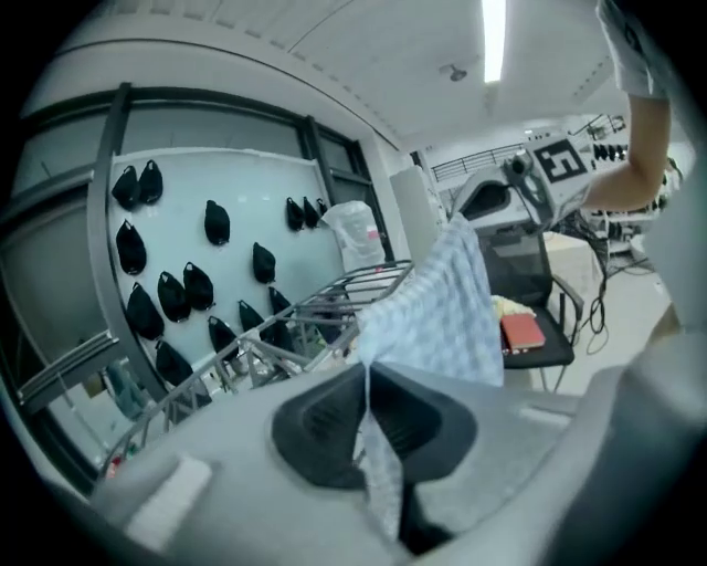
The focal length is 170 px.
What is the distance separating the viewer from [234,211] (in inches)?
34.15

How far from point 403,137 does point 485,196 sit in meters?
3.839

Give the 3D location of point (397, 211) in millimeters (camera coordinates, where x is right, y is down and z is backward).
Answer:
(496, -928, -2176)

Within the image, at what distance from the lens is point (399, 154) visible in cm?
288.7

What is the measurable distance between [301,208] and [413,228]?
1477 millimetres

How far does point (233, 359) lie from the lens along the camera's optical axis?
0.749 meters

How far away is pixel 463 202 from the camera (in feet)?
0.630

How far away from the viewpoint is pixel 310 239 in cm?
136.3

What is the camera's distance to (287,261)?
1.164m

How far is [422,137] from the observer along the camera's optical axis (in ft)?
8.548

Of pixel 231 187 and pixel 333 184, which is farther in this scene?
pixel 333 184

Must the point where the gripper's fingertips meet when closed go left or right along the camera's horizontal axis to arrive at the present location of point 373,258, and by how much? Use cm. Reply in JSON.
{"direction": "right", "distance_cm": 7.2}

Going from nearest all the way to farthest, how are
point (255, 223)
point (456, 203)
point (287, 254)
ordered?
1. point (456, 203)
2. point (255, 223)
3. point (287, 254)

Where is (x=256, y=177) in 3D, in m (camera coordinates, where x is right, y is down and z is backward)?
(-0.754, -0.740, -0.989)

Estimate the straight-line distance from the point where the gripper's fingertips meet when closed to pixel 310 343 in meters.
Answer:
0.936

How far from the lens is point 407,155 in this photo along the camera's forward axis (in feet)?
11.094

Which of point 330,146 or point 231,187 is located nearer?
point 231,187

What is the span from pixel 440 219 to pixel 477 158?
421.4 centimetres

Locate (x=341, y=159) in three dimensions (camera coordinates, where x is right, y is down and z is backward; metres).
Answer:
(-0.258, -1.630, -1.989)

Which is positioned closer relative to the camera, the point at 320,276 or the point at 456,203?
the point at 456,203

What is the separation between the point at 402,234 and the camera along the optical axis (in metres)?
2.231

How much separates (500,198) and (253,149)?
1562mm

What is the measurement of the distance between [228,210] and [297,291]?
28.42 inches

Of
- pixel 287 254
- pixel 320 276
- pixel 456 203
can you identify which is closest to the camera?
pixel 456 203

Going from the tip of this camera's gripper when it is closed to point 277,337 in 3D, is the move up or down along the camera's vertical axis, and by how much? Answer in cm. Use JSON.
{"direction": "down", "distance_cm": 33.6}

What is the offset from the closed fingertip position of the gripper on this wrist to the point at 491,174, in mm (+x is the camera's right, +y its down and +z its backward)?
(166, -195, -58)

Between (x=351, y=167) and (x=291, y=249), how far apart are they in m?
1.760
